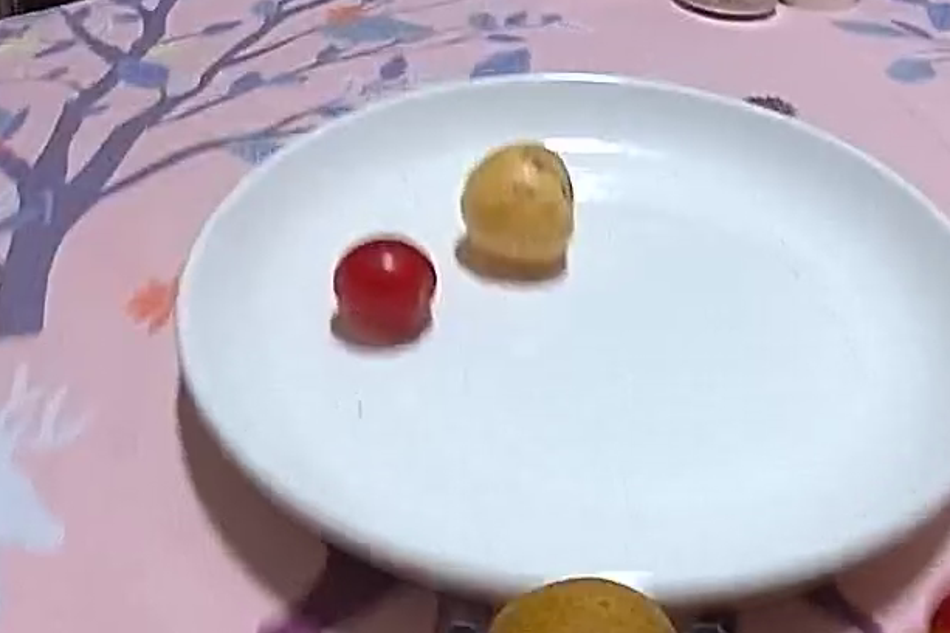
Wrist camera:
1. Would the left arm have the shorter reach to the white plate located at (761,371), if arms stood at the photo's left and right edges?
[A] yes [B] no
B
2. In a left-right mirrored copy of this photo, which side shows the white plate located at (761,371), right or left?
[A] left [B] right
A
